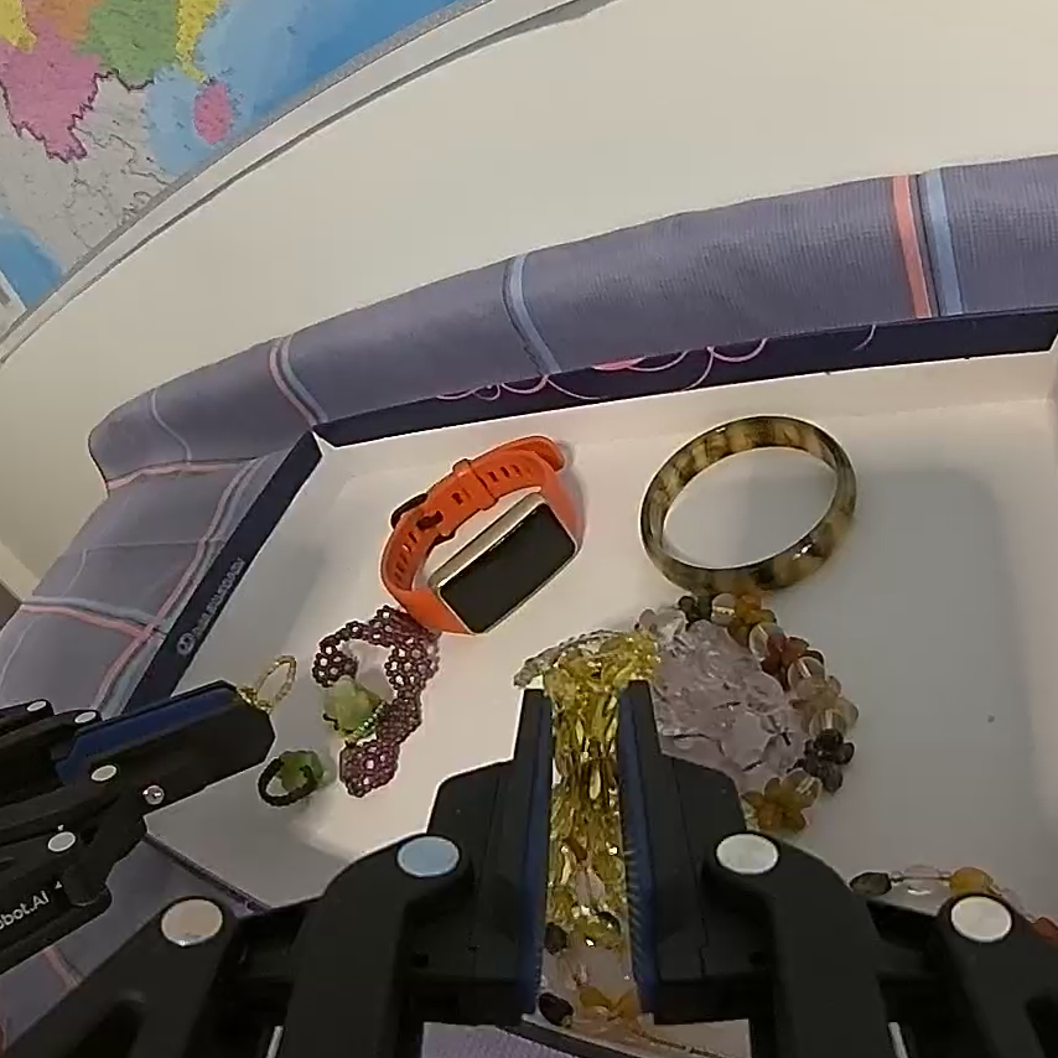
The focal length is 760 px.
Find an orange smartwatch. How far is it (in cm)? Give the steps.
Pixel: (475, 586)
Edges: (398, 604), (561, 478)
Size in the image = sqrt((561 - 398)^2 + (604 - 478)^2) = 206 px
True size ≈ 6.2 cm
Depth = focal length * true size / size in the image = 760 * 6.2 / 206 = 22.9 cm
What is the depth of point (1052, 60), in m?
0.18
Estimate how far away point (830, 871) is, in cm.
7.2
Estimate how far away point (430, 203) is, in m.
0.32
